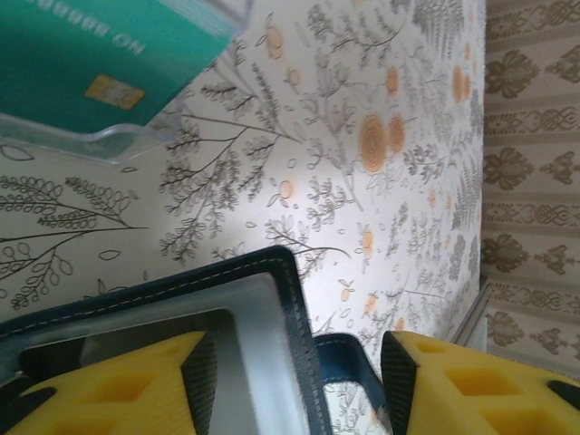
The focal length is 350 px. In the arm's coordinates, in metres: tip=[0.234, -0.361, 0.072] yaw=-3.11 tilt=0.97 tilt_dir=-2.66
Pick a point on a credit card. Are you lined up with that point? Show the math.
Credit card: at (91, 54)
Where the gripper would land if it went straight down: (285, 342)
Gap right in the picture ≈ -0.040 m
Gap up in the picture ≈ 0.069 m
Picture right, in the arm's axes = (cos(yaw), sin(yaw)) = (cos(-3.11), sin(-3.11)) = (-1.000, -0.032)
Picture up, in the arm's axes = (-sin(yaw), cos(yaw)) = (0.032, -1.000)
Move = gap right × picture right + gap up × picture up = -0.040 × (-1.000, -0.032) + 0.069 × (0.032, -1.000) = (0.042, -0.068) m
New position = tip + move = (0.234, -0.361) + (0.042, -0.068) = (0.276, -0.429) m
Distance to move = √(0.042² + (-0.068)²) = 0.080 m
Lined up (within 0.02 m)? 0.080 ≥ 0.02, so no
